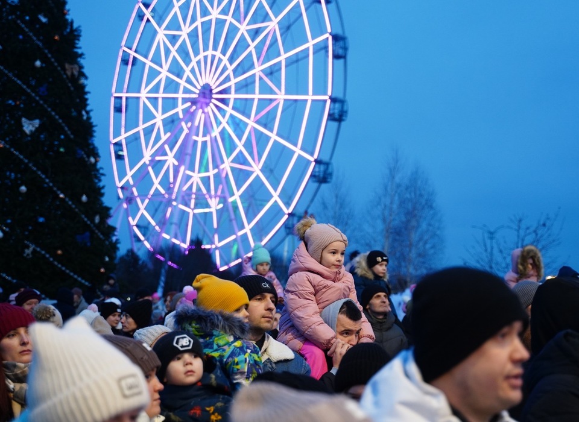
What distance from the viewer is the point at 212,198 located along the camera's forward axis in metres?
17.5

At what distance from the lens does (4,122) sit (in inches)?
593

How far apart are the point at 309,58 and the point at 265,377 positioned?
1280 centimetres

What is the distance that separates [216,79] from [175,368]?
13778 mm

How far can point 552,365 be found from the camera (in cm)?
326

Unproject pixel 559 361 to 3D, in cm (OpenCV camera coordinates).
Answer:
(115, 64, 325)

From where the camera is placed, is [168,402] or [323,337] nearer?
[168,402]

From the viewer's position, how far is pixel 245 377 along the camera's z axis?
165 inches

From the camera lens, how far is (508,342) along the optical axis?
7.20 feet

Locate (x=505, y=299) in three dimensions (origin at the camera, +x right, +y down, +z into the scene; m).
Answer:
(0.63, 0.26, 2.22)

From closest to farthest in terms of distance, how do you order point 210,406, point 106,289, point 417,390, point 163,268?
point 417,390
point 210,406
point 106,289
point 163,268

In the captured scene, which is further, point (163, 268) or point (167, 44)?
point (163, 268)

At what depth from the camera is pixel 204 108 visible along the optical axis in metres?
17.2

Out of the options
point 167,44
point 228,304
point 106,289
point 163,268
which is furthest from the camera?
point 163,268

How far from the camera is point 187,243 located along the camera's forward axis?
57.6 feet

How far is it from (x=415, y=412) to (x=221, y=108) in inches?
605

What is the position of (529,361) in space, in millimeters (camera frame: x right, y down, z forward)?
(1335, 836, 4234)

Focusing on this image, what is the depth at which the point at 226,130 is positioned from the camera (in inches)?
668

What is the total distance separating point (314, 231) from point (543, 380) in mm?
3187

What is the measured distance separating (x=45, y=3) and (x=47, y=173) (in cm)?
354

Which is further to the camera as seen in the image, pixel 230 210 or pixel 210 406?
pixel 230 210

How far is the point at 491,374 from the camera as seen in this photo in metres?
2.16

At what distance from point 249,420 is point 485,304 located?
88 cm
